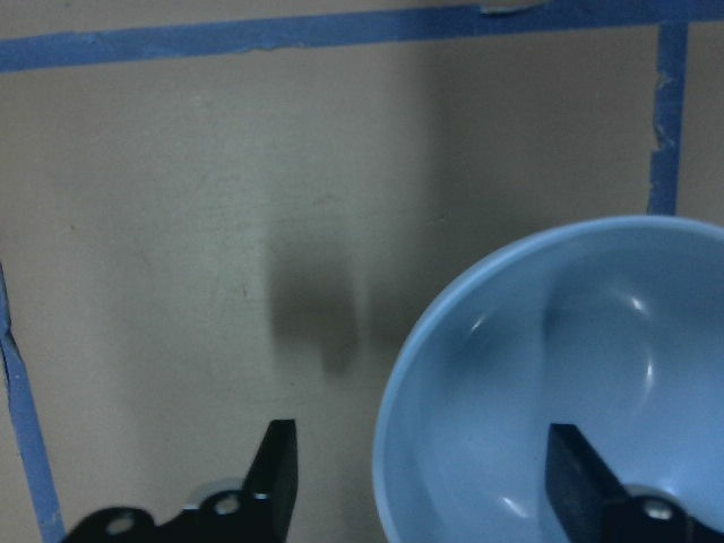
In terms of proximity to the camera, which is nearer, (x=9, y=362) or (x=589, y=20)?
(x=589, y=20)

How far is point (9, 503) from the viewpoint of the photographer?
212 millimetres

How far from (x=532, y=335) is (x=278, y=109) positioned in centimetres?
11.7

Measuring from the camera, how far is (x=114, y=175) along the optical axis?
18.2 centimetres

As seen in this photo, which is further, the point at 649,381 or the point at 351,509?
the point at 351,509

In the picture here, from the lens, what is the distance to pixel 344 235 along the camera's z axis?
0.616 feet

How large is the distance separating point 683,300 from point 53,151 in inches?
8.48

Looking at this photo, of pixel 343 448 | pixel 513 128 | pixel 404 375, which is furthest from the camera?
pixel 343 448

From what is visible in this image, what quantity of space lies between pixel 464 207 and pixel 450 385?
63mm

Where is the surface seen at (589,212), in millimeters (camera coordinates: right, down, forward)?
(80, -22, 187)

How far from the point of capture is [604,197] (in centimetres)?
18.6

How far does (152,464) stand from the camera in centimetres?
20.8

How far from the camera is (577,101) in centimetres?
17.8

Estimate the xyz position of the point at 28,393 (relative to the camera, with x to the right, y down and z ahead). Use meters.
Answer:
(-0.129, 0.046, 0.200)

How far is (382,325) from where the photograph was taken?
0.643 feet

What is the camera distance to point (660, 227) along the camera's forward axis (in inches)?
5.83

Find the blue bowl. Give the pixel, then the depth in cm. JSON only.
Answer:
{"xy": [566, 375], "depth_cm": 18.9}

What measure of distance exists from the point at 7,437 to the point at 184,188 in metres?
0.12
